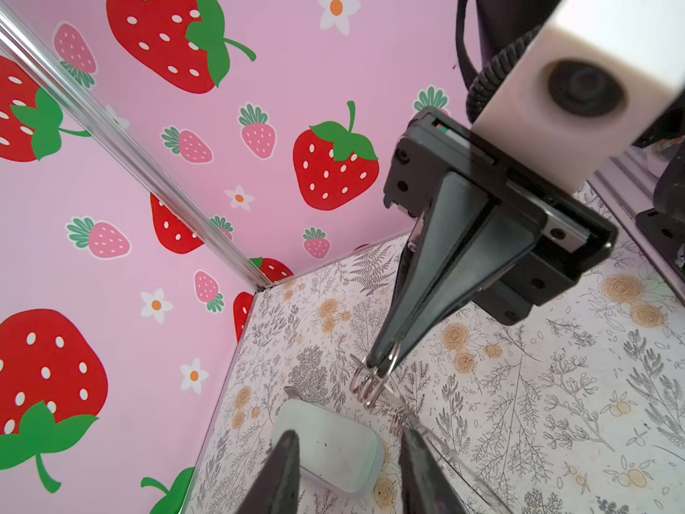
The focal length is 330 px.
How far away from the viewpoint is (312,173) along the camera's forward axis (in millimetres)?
666

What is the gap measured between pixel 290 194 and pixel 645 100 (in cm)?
66.1

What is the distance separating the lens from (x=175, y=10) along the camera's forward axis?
1.671 ft

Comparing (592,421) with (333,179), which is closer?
(592,421)

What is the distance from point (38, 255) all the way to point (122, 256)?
11.9 centimetres

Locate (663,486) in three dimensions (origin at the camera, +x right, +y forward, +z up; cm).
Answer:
(27.3, 26.7, -18.1)

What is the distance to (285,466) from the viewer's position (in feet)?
0.256

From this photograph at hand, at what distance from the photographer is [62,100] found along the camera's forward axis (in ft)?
1.947

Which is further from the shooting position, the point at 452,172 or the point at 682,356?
the point at 682,356

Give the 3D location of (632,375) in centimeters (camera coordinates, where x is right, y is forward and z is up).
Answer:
(29.8, 32.5, -11.4)

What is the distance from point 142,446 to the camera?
53.7 cm

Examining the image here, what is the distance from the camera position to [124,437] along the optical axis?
1.708 ft

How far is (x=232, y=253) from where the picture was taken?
0.810 meters

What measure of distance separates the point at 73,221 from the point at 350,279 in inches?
19.13

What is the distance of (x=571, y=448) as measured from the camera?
314 mm

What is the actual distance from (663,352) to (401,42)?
0.500 meters

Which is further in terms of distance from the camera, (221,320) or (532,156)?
(221,320)

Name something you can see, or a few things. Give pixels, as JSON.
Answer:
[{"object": "keyring", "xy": [366, 382]}]
